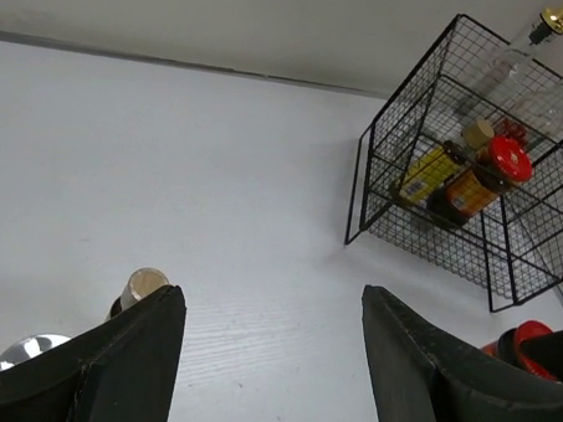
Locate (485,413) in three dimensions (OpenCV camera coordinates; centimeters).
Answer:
(2.4, 2.3, 5.4)

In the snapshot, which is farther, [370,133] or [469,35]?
[469,35]

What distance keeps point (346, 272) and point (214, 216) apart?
17.7cm

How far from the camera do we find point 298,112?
2.441 ft

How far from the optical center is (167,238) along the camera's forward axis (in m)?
0.518

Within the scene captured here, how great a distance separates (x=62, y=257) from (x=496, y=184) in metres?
0.505

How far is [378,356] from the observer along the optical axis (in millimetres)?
119

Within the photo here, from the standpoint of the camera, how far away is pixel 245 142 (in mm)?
655

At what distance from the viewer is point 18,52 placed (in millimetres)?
576

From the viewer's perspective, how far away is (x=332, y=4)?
2.337ft

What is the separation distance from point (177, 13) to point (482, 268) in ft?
1.846

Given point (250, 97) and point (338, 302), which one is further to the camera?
point (250, 97)

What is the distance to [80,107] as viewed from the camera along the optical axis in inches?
22.41

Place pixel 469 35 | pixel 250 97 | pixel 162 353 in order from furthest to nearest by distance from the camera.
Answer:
pixel 469 35 → pixel 250 97 → pixel 162 353

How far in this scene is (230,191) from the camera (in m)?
0.595

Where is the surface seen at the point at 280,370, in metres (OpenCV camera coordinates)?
(-0.001, 0.163, 0.486)

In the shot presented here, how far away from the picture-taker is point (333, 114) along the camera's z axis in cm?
77.9

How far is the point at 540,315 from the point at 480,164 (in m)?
0.294

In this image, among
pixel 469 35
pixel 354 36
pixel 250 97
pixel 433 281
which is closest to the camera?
pixel 433 281

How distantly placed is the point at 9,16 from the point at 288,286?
45.2 centimetres

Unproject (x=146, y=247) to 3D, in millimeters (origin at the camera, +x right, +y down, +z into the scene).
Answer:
(-139, 38, 502)

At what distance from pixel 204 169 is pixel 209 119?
89 millimetres

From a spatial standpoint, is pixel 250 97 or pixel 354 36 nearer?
pixel 250 97
